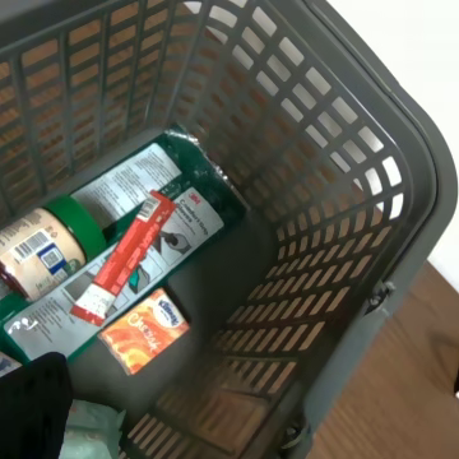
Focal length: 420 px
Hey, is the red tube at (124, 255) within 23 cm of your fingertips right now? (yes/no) no
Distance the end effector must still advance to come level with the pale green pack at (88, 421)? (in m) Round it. about 0.18 m
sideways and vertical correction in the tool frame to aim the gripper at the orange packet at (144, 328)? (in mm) left by 117 mm, down by 196 mm
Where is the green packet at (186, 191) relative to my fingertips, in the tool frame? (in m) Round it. left by 0.09 m, down by 0.10 m, forward by 0.39 m
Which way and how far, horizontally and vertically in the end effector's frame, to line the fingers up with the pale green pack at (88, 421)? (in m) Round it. left by 0.15 m, down by 0.24 m
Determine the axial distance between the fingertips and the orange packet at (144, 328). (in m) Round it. about 0.25 m
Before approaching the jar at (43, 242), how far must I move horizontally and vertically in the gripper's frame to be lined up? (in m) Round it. left by 0.19 m, down by 0.09 m
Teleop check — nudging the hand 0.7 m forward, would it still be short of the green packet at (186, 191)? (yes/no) no
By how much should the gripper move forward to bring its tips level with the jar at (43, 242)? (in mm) about 241 mm
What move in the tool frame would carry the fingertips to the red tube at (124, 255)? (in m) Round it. left by 0.15 m, down by 0.14 m, forward by 0.31 m
